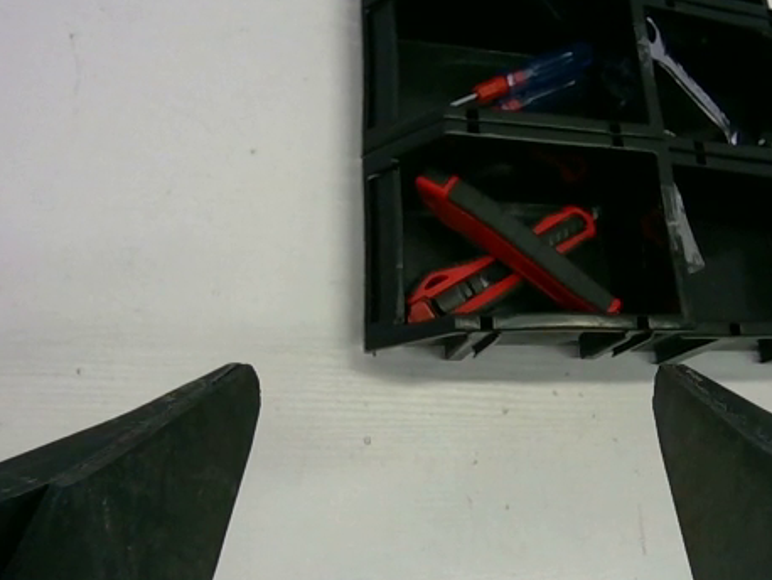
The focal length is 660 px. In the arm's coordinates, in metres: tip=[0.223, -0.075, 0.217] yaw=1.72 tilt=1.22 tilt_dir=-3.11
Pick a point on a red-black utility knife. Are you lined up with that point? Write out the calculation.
Red-black utility knife: at (518, 236)
Going straight down, the gripper lands at: (344, 459)
Error right in the picture ≈ 0.087 m
Error up in the picture ≈ 0.124 m
Picture right, in the arm's axes = (cos(yaw), sin(yaw)) = (cos(1.72), sin(1.72)) = (-0.149, 0.989)
Picture up, in the arm's axes = (-sin(yaw), cos(yaw)) = (-0.989, -0.149)
Move = error right × picture right + error up × picture up = 0.087 × (-0.149, 0.989) + 0.124 × (-0.989, -0.149) = (-0.136, 0.068) m
New position = tip + move = (0.223, -0.075) + (-0.136, 0.068) = (0.087, -0.007) m
Distance to move = √((-0.136)² + 0.068²) = 0.152 m
Lined up (within 0.02 m)? 0.152 ≥ 0.02, so no
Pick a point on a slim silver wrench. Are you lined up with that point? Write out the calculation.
Slim silver wrench: at (683, 73)
Going straight down, the gripper lands at: (344, 459)
Error right in the picture ≈ 0.219 m
Error up in the picture ≈ 0.271 m
Picture right, in the arm's axes = (cos(yaw), sin(yaw)) = (cos(1.72), sin(1.72)) = (-0.149, 0.989)
Picture up, in the arm's axes = (-sin(yaw), cos(yaw)) = (-0.989, -0.149)
Move = error right × picture right + error up × picture up = 0.219 × (-0.149, 0.989) + 0.271 × (-0.989, -0.149) = (-0.301, 0.176) m
New position = tip + move = (0.223, -0.075) + (-0.301, 0.176) = (-0.078, 0.101) m
Distance to move = √((-0.301)² + 0.176²) = 0.349 m
Lined up (within 0.02 m)? 0.349 ≥ 0.02, so no
